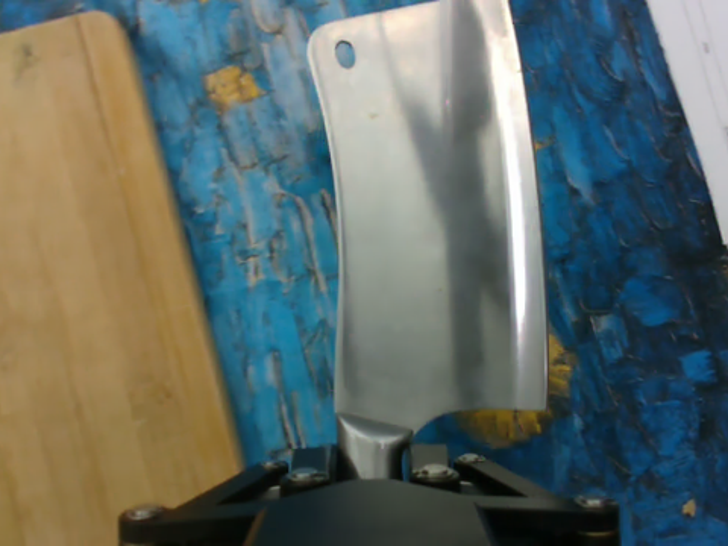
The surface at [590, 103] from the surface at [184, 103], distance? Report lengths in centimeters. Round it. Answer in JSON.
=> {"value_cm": 19}
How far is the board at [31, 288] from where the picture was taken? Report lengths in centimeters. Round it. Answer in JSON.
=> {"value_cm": 30}
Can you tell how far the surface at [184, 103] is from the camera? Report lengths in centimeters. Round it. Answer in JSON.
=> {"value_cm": 32}
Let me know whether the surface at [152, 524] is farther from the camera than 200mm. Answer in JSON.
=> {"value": false}
